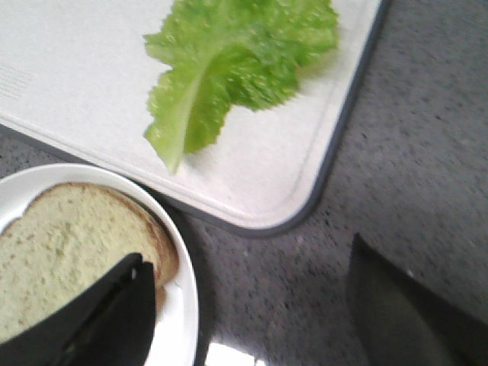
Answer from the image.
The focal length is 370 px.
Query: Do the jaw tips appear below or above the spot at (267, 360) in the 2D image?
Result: above
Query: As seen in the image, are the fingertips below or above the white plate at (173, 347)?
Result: above
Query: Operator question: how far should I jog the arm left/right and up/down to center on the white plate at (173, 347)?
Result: 4.3 centimeters to the left, then 9.9 centimeters down
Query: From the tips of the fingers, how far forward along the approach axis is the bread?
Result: ~10.7 centimeters
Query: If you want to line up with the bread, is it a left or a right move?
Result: left
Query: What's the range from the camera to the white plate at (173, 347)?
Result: ~21.8 centimeters
